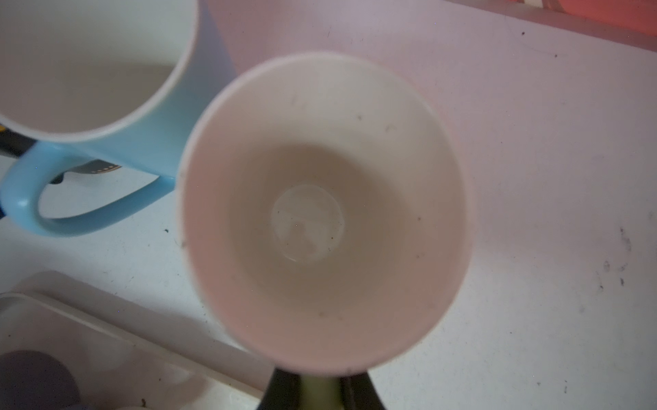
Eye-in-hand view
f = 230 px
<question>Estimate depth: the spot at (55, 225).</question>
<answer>0.097 m</answer>
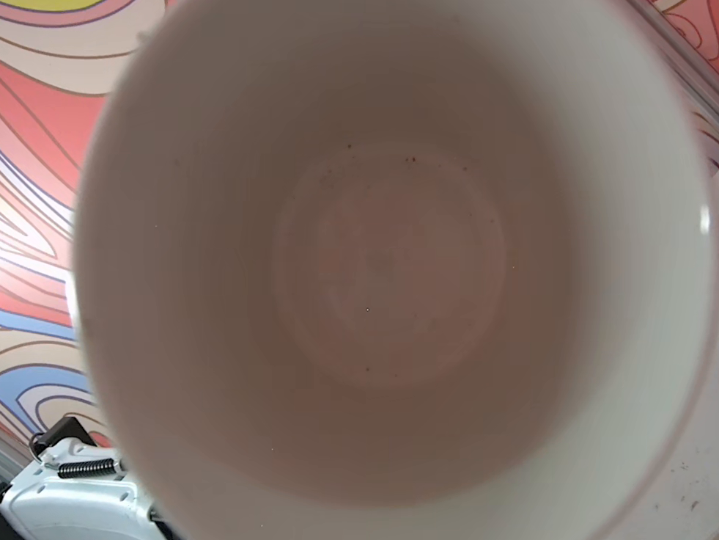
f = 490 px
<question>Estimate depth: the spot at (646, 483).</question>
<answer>0.064 m</answer>
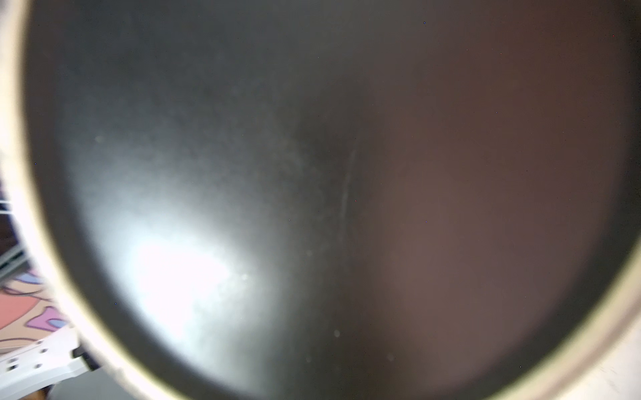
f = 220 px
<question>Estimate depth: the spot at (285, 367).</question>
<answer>0.049 m</answer>
